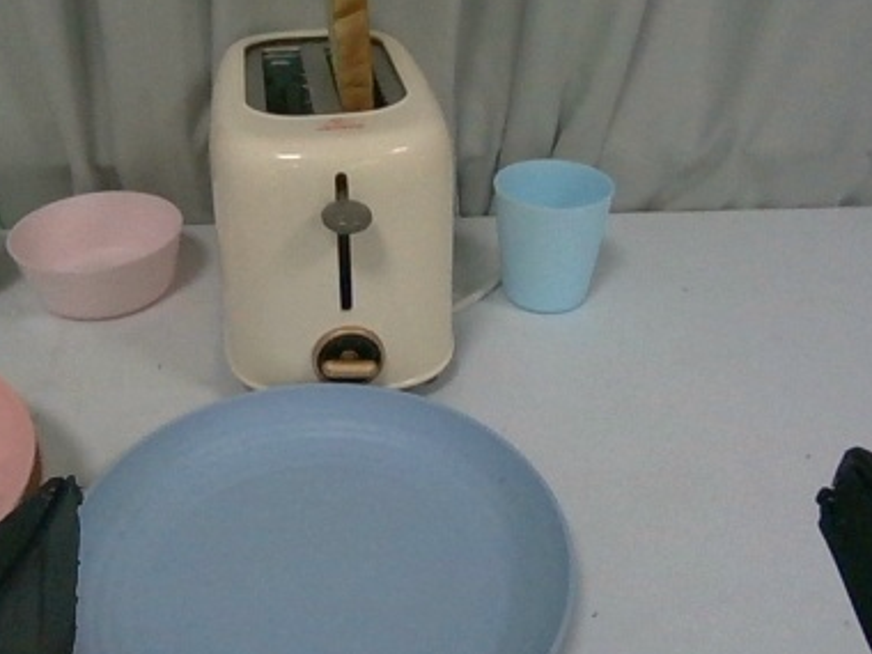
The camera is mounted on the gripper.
Question: Relative to the claw's center line in the wrist camera, how far up or down is the blue plate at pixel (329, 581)?
Answer: 25.6 centimetres down.

Question: Quick check: fingertips to the blue plate, along the approach axis, how far?
Answer: 21.2 centimetres.

Question: Side offset from my fingertips to the blue plate?
Answer: 1.5 centimetres to the left.

